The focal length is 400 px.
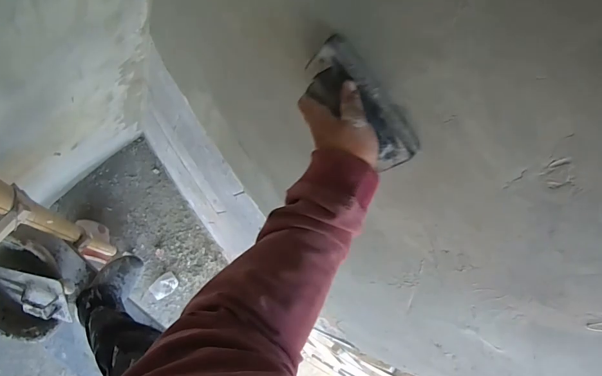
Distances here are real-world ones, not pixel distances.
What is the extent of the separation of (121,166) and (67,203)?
14.98 inches

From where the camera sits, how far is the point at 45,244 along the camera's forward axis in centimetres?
95.4

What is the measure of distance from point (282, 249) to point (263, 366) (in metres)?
0.117

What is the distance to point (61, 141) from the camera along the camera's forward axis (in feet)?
3.862

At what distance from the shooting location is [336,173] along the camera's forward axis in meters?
0.382

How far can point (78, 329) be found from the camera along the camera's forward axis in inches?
35.82

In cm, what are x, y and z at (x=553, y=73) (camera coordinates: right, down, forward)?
(18.6, -8.6, 24.3)

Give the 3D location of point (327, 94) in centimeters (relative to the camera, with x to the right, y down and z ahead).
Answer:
(2.7, -10.1, 42.0)

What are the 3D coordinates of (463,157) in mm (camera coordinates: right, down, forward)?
(162, -30, 373)

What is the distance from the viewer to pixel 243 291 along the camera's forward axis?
33.0 centimetres

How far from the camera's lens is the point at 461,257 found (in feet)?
1.568

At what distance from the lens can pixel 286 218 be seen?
14.84 inches

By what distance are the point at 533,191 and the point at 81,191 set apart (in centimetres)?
213.1

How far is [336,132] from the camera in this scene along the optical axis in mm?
395

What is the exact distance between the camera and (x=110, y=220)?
1.933 m
